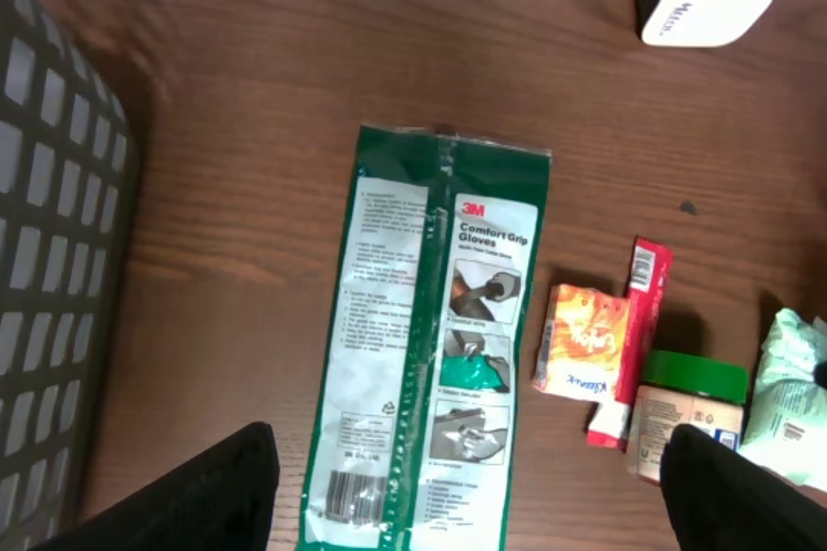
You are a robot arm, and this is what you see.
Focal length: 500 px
Operator: Please estimate how far the jar lies ahead of the gripper tips along its pointing axis. Reply in plain English.
Robot: The axial distance from the jaws to the jar is 6.9 in.
Operator: What is the lateral distance, with direction, from the gripper tips to the orange box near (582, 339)? Reply in plain English.
Robot: The lateral move that lines the hand up with the orange box is 3.1 in right.
Operator: Tell me whether the jaws would still fall short of the orange box once pushed 4 in along their axis. Yes or no?
Robot: Yes
Operator: Horizontal alignment with the jar requires moving which way, left or right? Reply in plain English.
Robot: For alignment with the jar, the direction of travel is right.
